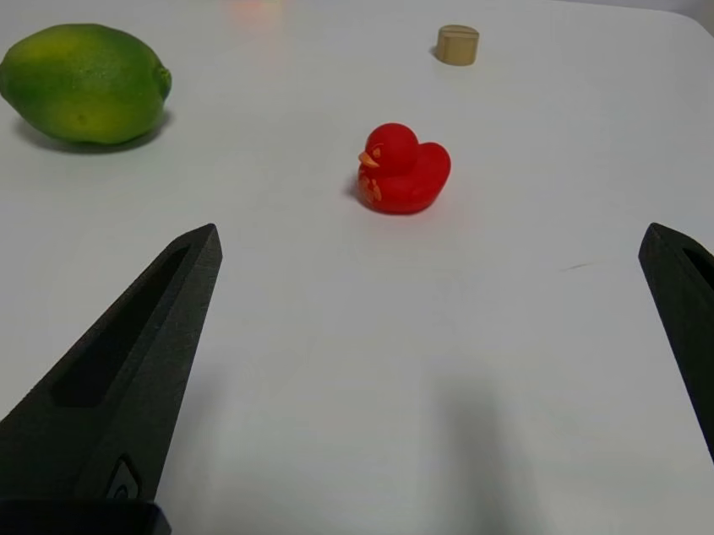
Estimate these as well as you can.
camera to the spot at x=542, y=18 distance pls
53.8 centimeters.
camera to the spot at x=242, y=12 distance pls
50.2 centimeters.
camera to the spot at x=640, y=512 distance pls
17.5 centimeters.
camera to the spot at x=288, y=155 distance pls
32.5 centimeters.
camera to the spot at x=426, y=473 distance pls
18.2 centimeters.
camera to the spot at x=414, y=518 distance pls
17.1 centimeters.
